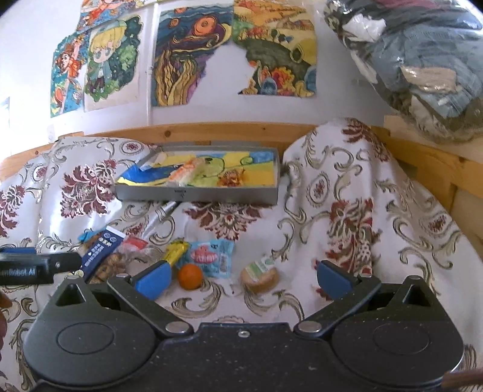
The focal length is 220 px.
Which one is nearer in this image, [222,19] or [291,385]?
[291,385]

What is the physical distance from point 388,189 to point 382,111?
0.47 m

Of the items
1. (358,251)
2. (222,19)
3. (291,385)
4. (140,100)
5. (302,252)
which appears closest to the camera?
(291,385)

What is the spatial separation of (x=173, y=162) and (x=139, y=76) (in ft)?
1.14

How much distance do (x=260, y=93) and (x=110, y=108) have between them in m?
0.53

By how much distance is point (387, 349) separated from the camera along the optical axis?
0.04 m

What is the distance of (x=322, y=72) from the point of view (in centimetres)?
57.9

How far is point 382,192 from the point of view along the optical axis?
0.31 meters

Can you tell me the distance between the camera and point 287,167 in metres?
0.48

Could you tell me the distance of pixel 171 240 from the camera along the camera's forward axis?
0.36 metres

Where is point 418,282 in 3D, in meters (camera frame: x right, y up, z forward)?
(0.071, -0.030, 0.068)

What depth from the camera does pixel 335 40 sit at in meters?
0.53

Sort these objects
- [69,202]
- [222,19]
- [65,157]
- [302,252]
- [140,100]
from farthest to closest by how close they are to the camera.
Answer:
[140,100]
[222,19]
[65,157]
[69,202]
[302,252]

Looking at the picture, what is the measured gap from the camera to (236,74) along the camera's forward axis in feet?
1.98

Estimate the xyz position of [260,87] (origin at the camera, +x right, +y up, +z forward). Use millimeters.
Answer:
(48, 365, 615)

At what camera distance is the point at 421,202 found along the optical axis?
31.2 cm

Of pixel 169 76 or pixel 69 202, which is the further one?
pixel 169 76

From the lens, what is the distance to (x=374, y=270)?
8.28 inches

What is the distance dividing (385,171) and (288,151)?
9.34 inches

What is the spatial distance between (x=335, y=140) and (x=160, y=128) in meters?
0.49

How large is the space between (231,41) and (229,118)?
258mm

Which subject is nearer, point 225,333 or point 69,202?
point 225,333

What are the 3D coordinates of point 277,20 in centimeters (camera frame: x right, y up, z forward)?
(10.3, 58.6, 52.0)
